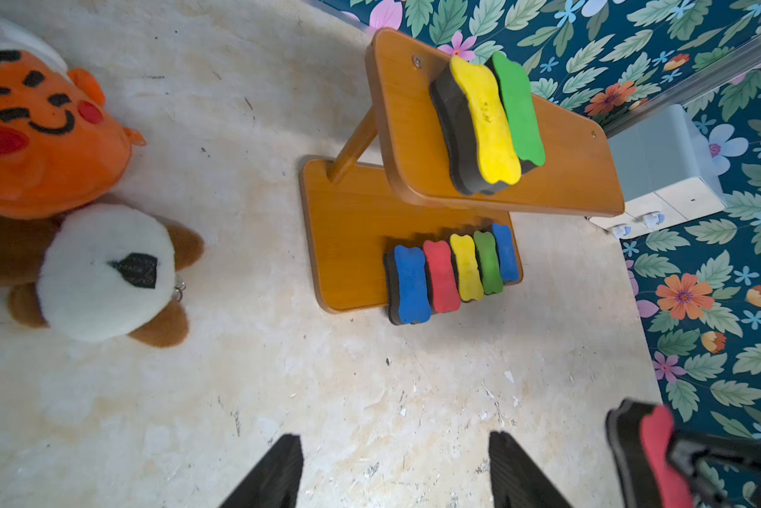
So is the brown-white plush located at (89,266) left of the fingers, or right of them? Left.
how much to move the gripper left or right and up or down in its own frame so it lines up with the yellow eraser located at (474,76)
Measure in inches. Right: 1.7 inches, up: 4.1 inches.
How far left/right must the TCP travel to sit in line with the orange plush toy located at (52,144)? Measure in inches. Left: 6.9 inches.
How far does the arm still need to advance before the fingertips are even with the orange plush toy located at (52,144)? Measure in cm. 10.2 centimeters.
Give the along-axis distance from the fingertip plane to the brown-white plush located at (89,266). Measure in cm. 8.5 centimeters.
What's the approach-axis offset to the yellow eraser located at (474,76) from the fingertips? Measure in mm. 142 millimeters.
